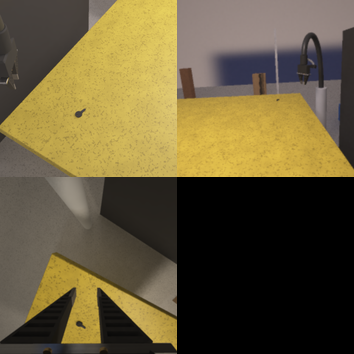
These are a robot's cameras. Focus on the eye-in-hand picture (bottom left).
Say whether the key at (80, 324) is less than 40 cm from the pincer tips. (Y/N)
Y
